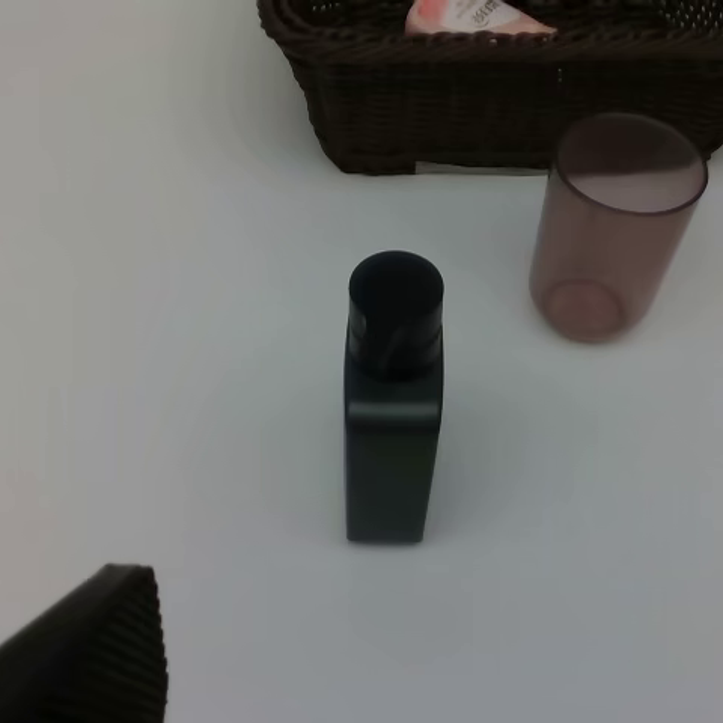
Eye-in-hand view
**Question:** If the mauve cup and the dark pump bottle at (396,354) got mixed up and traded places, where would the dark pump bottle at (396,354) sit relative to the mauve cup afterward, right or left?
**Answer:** right

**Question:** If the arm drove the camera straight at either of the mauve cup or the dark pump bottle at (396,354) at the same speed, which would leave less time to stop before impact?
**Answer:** the dark pump bottle

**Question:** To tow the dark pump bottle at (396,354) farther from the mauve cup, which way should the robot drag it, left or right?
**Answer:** left

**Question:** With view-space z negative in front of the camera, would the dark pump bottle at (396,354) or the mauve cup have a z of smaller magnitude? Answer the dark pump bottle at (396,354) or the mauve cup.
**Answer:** the dark pump bottle

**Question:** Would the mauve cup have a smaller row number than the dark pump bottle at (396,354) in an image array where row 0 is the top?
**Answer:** yes

